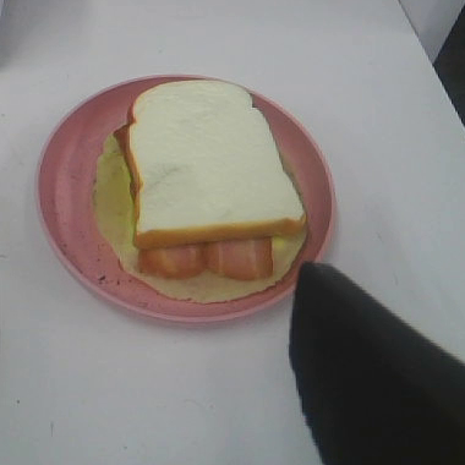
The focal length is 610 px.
From the end effector fingertips to the round pink plate at x=67, y=197 it is 32.3cm.
Measured sideways from the fingers, the position of the sandwich at x=208, y=179 is 4.6cm to the right.
